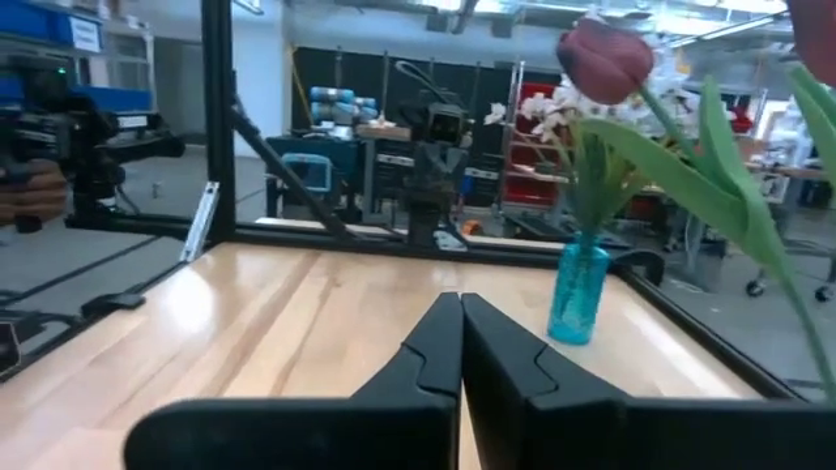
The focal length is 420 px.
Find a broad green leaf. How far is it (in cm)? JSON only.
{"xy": [715, 206], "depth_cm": 19.2}
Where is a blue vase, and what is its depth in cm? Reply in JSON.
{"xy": [584, 260], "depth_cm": 49.2}
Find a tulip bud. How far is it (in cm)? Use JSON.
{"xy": [605, 56], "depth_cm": 20.9}
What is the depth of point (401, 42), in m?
4.60
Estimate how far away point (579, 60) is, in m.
0.22
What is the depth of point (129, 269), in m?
2.60
